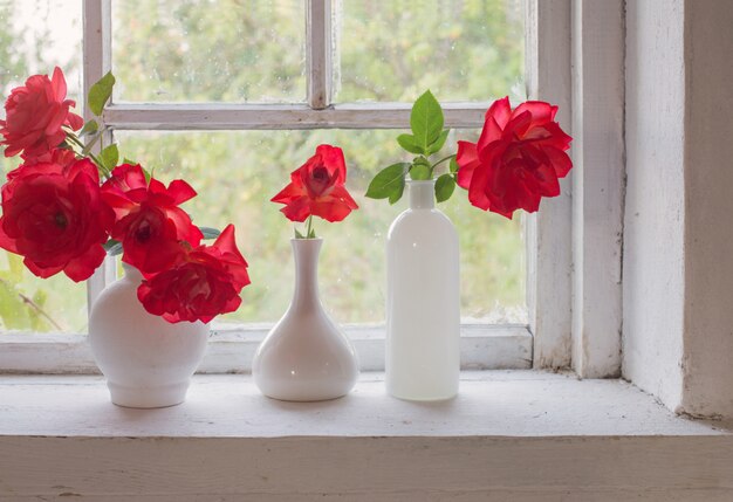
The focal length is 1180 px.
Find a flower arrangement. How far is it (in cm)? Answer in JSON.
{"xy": [484, 163], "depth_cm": 110.2}
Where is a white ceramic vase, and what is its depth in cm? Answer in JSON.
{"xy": [422, 300], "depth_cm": 118.3}
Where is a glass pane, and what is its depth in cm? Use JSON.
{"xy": [344, 239], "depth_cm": 131.8}
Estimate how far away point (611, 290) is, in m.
1.25
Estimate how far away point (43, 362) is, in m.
1.30
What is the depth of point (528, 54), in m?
1.32
